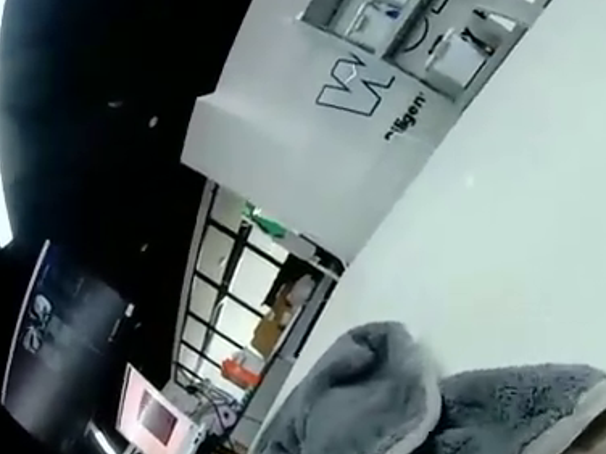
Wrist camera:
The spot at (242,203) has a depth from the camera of 4.1 m.
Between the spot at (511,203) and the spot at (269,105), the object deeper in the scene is the spot at (269,105).
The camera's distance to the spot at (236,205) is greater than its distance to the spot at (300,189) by 1.0 m.
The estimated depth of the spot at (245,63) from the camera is 2.9 m.
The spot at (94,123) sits 2.5 m from the camera.
